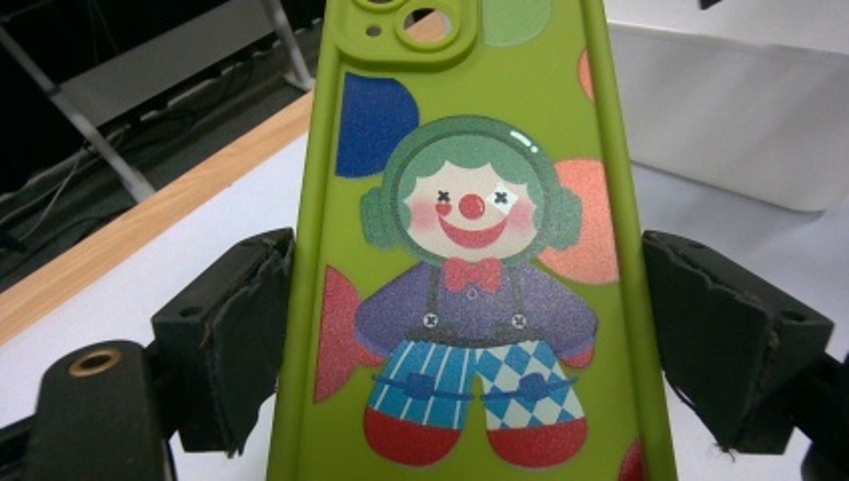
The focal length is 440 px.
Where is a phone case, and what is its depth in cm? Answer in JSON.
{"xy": [473, 365], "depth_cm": 8.0}
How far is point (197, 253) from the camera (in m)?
0.32
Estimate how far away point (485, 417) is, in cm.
7.7
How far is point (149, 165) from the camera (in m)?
1.64
